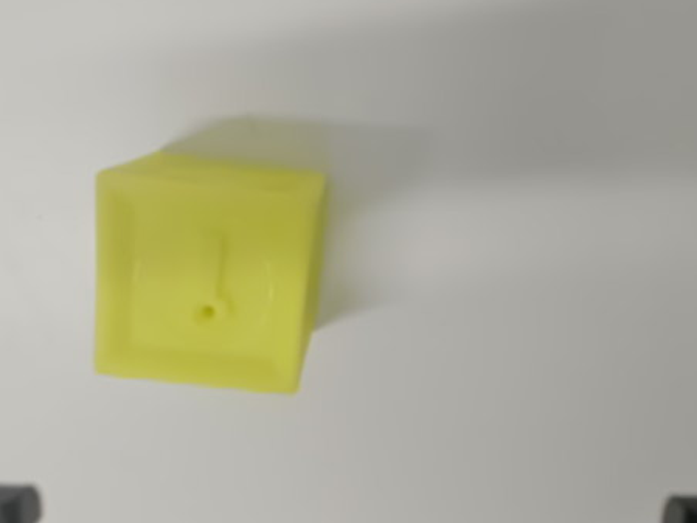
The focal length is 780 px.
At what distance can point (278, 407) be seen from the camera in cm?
26.8

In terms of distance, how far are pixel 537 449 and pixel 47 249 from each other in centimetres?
17.6

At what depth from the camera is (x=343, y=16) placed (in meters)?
0.240

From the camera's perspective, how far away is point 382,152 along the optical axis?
248mm

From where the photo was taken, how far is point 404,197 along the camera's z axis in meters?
0.251

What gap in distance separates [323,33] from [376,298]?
8.4 cm

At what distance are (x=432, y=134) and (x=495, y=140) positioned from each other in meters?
0.020

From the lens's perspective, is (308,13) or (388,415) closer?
(308,13)

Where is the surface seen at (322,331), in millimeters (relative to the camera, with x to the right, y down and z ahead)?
(-9, 23, 261)

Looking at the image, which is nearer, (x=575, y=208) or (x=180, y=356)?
(x=180, y=356)

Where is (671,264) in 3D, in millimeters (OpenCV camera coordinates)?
(104, 1, 254)

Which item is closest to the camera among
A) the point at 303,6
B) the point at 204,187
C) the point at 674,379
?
the point at 204,187

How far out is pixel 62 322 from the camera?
262 millimetres

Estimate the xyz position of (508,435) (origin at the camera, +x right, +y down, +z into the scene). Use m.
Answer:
(0.055, 0.059, 0.268)

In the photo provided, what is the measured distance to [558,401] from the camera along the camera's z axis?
26.5cm

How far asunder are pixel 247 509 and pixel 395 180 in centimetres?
12.6

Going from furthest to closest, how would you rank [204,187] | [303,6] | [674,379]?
1. [674,379]
2. [303,6]
3. [204,187]

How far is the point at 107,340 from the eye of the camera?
0.210 meters

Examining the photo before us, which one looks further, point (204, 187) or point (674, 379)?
point (674, 379)

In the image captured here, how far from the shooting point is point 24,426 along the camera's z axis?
0.271 meters

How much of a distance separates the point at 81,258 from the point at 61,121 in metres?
0.043

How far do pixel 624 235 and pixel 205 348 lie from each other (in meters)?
0.136

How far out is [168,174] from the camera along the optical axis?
214 millimetres
